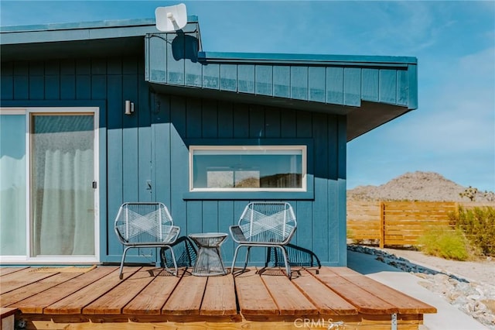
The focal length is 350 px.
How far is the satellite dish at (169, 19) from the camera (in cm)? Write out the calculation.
Edges: (155, 17), (187, 17)
Actual span ≈ 31.8 cm
Apparent span = 187 - 155 = 32 px
Distance = focal length * actual span / apparent span = 350 * 31.8 / 32 = 347.8 cm
